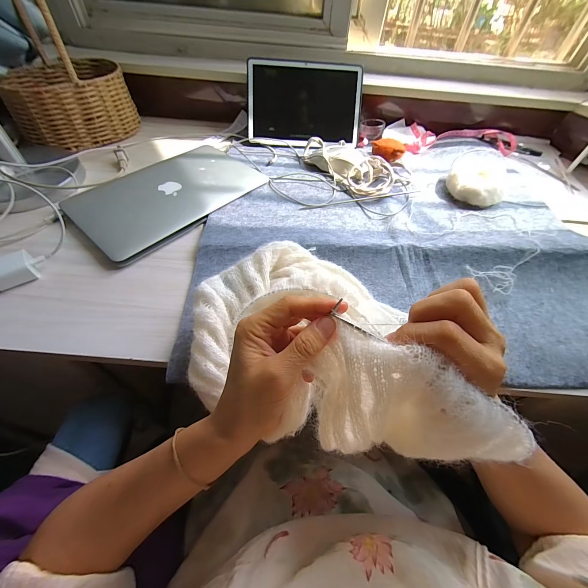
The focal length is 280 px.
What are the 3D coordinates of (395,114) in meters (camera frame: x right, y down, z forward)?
(0.260, -0.460, 0.723)

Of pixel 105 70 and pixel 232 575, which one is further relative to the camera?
pixel 105 70

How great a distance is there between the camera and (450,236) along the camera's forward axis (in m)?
0.46

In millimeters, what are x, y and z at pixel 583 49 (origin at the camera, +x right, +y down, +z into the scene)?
(652, -551, 636)

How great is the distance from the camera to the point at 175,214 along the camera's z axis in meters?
0.46

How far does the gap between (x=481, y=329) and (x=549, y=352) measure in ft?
0.85

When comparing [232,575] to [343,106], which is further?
[343,106]

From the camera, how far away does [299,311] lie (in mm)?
202

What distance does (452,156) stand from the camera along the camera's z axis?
0.62 meters

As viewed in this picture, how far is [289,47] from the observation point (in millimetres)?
636

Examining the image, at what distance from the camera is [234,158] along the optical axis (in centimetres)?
55.8

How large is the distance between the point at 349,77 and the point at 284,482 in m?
0.74

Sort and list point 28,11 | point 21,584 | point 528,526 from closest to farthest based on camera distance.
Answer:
point 21,584 < point 528,526 < point 28,11

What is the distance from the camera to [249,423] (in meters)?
0.19

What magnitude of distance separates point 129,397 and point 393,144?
0.64 m

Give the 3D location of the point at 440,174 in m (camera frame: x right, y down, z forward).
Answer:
(0.294, -0.240, 0.567)

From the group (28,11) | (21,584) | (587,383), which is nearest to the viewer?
(21,584)

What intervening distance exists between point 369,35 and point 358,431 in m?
0.83

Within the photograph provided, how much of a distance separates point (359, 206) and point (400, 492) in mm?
448

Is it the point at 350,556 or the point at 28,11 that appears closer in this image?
the point at 350,556

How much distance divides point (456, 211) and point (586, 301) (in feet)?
0.75

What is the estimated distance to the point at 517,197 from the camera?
535mm

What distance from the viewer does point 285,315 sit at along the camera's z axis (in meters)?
0.20
